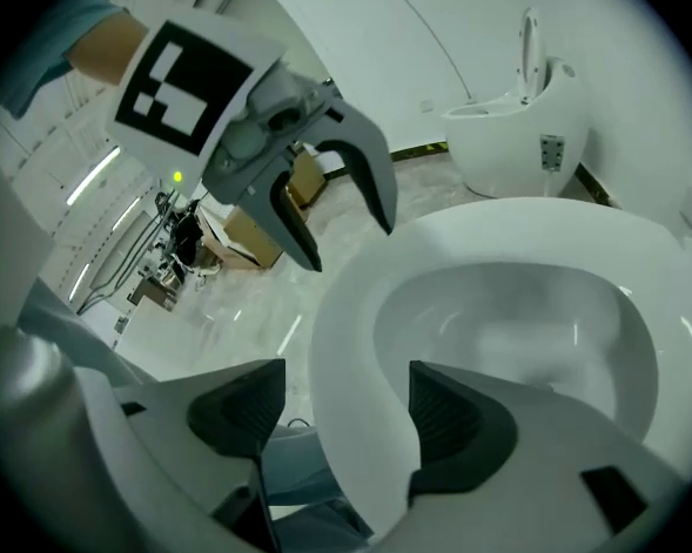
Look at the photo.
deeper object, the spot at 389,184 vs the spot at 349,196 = the spot at 349,196
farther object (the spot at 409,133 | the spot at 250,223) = the spot at 409,133
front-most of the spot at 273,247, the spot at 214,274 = the spot at 273,247
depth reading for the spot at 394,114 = 3.8 ft
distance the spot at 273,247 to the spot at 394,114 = 4.9 ft
